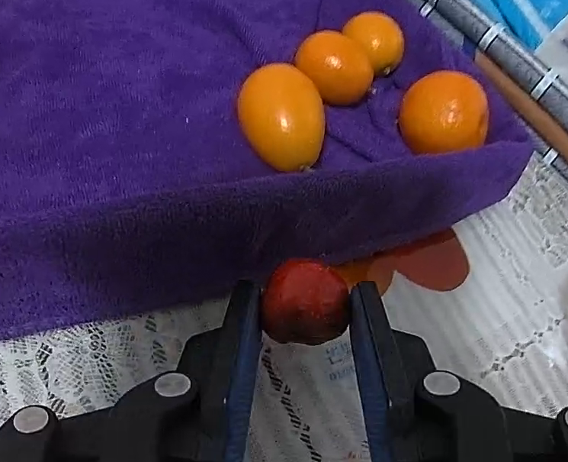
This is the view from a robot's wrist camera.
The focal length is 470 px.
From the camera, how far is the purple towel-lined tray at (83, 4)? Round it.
20 centimeters
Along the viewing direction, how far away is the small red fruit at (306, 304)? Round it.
11 centimeters
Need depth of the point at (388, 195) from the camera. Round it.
15 centimeters
